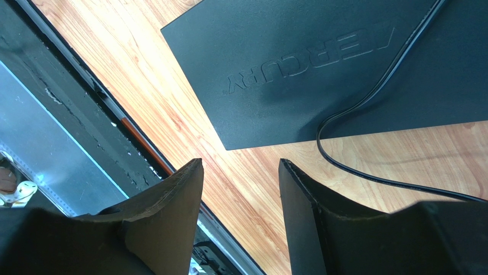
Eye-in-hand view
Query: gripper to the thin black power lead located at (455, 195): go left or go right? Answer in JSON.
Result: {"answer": "right"}
